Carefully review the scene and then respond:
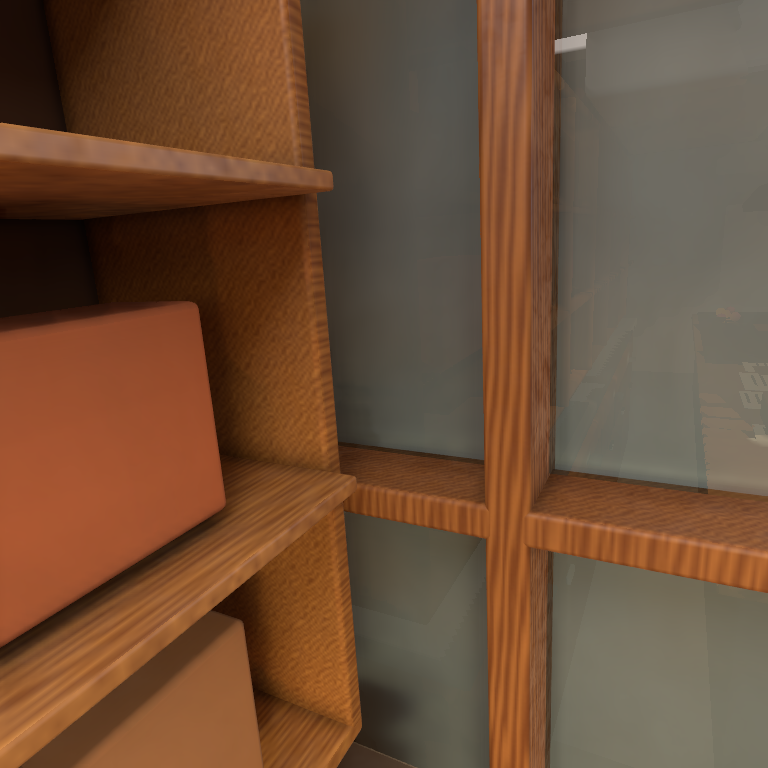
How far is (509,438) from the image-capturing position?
0.801 meters

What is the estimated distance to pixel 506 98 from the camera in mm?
692

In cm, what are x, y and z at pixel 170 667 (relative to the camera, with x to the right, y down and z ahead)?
(-24.5, 32.5, 64.0)

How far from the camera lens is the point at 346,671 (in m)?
0.907

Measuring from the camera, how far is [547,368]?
86.7cm

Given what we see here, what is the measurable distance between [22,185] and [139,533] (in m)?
0.337

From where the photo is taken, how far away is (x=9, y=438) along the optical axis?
1.466ft

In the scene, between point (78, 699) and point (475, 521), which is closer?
point (78, 699)

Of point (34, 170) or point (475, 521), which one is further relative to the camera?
point (475, 521)

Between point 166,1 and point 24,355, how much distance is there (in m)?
0.565

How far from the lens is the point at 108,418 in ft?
1.721

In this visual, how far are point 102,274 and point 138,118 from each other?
262 mm

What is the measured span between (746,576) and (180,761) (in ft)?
2.342

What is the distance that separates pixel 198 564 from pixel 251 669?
0.536 metres

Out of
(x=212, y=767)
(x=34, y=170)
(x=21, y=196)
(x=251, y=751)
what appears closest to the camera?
(x=34, y=170)

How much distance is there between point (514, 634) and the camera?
2.884ft

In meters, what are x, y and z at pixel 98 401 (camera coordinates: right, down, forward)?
(-0.263, 0.016, 0.514)

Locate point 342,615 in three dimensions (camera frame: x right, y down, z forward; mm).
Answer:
(-66, 365, 882)

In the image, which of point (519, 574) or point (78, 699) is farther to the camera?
point (519, 574)

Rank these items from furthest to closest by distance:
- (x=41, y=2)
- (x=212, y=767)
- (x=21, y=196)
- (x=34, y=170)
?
(x=41, y=2) → (x=212, y=767) → (x=21, y=196) → (x=34, y=170)

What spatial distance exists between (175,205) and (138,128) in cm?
16.0

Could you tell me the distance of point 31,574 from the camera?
469 millimetres

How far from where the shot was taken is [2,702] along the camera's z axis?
0.420 m
